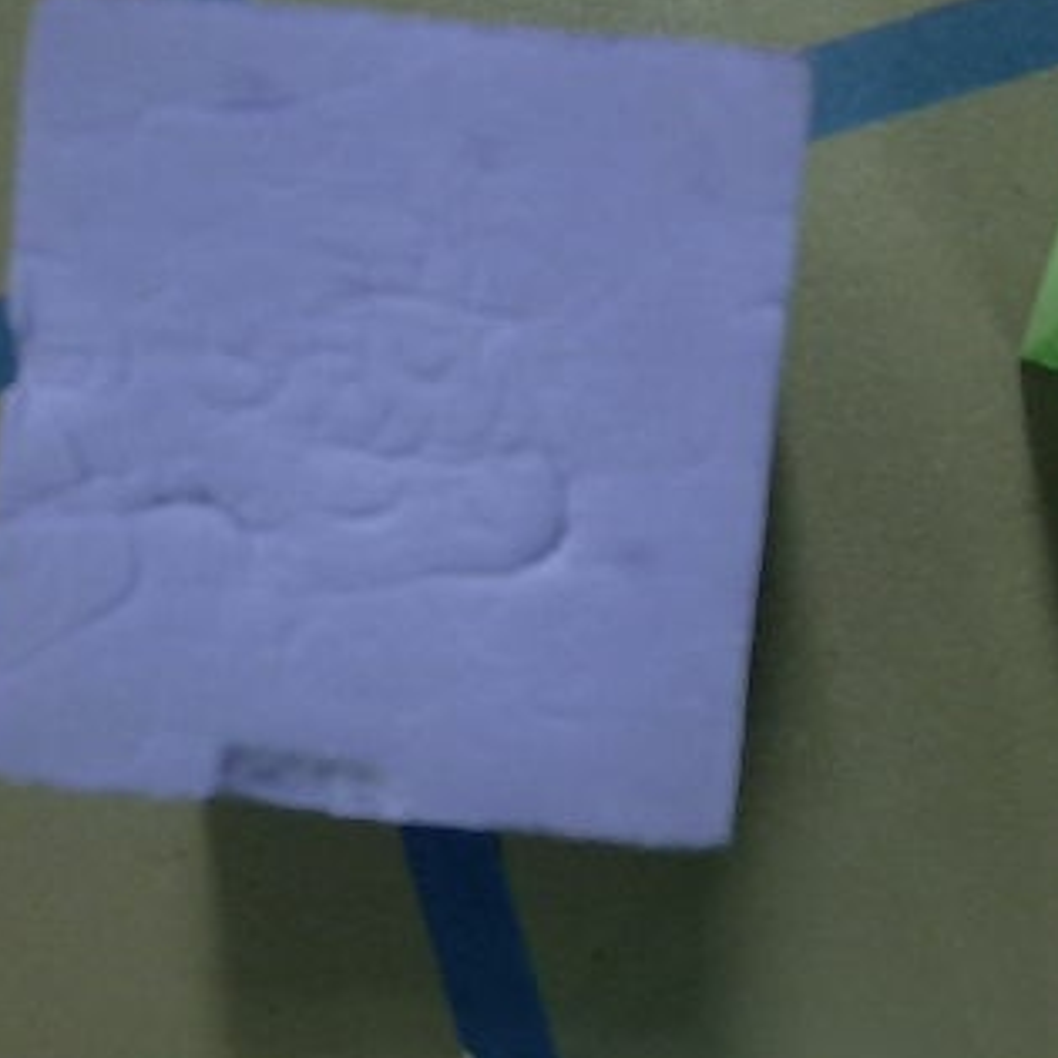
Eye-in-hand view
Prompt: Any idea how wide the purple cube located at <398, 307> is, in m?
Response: 0.057

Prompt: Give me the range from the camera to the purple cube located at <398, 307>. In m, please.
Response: 0.116

